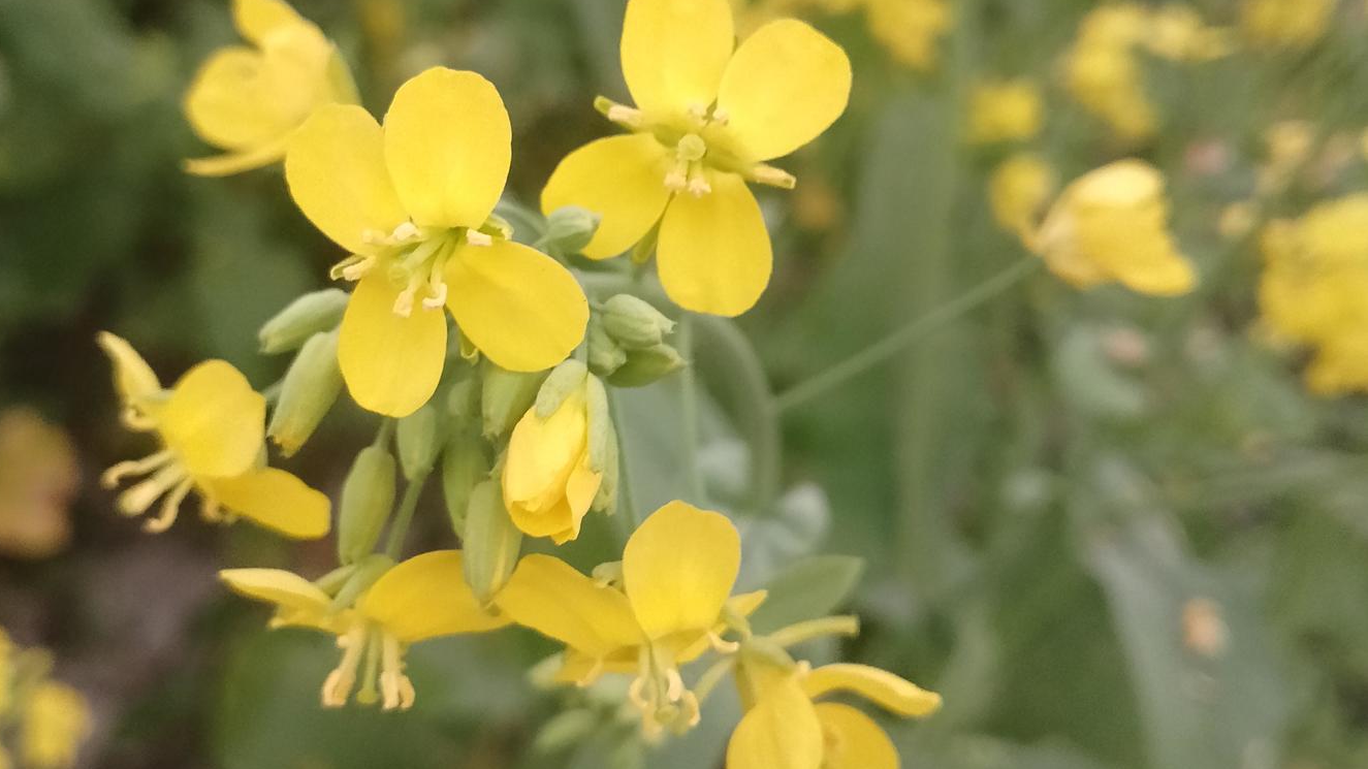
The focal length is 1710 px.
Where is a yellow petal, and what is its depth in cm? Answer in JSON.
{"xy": [448, 148], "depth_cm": 8.3}
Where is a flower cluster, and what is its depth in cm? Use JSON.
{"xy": [518, 376], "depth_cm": 8.8}
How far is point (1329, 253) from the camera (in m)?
0.149
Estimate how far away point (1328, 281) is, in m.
0.148
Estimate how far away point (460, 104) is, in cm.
8.2
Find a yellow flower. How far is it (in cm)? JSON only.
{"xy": [430, 238], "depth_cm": 8.5}
